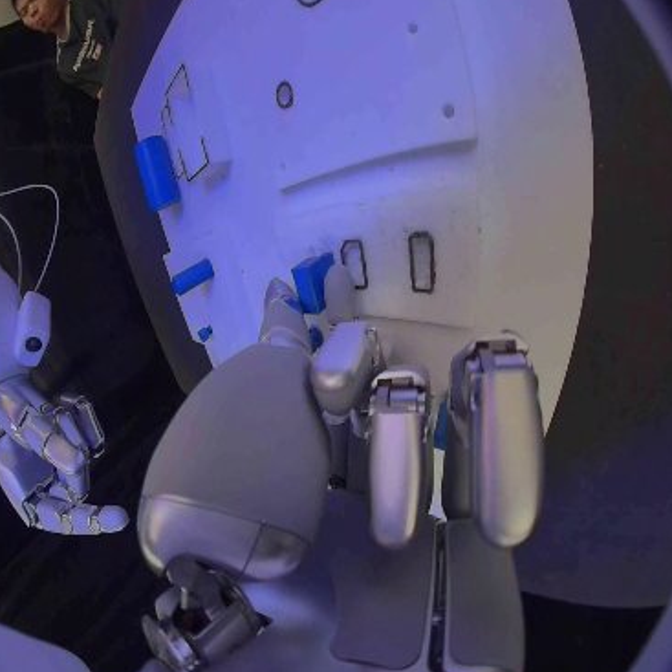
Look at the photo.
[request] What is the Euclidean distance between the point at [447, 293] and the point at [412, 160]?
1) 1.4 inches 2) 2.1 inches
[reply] 2
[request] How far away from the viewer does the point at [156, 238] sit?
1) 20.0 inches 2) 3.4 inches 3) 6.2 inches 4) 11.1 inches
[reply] 4
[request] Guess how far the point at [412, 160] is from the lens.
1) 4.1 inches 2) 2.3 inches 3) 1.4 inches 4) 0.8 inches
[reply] 1
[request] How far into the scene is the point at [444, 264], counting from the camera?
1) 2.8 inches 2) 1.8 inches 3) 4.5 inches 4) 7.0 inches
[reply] 3
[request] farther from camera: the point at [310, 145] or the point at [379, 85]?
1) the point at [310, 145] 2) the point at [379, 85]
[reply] 1
